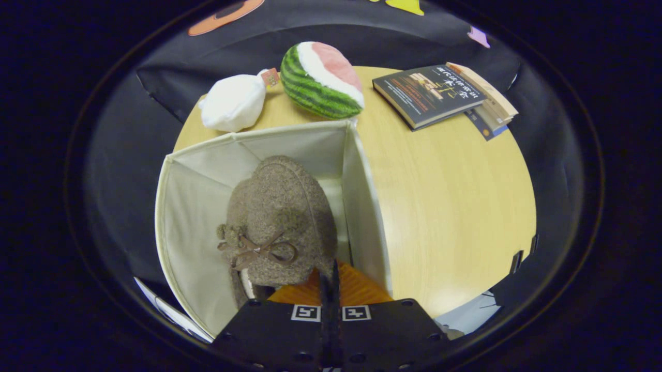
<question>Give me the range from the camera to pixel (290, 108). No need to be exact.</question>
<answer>13 in</answer>
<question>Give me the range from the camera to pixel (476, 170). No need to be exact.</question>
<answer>11 in</answer>
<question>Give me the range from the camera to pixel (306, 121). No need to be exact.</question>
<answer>12 in</answer>
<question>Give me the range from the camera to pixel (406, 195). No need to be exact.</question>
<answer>11 in</answer>
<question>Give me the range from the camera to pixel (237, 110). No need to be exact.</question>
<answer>9 in</answer>
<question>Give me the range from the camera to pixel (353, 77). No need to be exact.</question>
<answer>9 in</answer>
